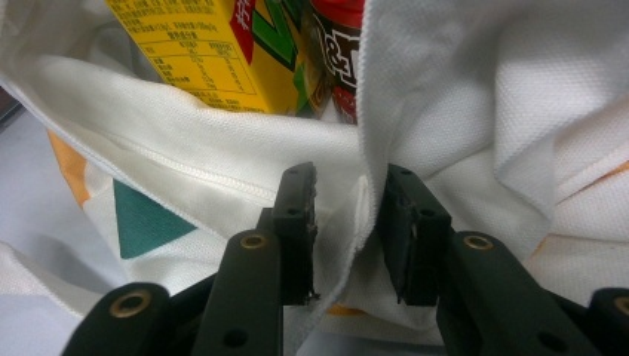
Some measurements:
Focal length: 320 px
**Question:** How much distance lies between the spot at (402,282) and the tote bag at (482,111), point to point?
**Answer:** 5.7 centimeters

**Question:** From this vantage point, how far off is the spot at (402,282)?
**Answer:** 7.5 centimeters

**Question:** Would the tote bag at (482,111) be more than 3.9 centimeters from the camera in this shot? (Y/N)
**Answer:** Y

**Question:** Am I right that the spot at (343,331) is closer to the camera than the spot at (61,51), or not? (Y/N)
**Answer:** Y

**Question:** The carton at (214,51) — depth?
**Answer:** 9.6 centimeters

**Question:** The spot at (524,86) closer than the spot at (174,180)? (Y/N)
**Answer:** Y

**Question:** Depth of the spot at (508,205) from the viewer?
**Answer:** 9.1 centimeters

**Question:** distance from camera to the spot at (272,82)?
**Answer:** 10.8 centimeters

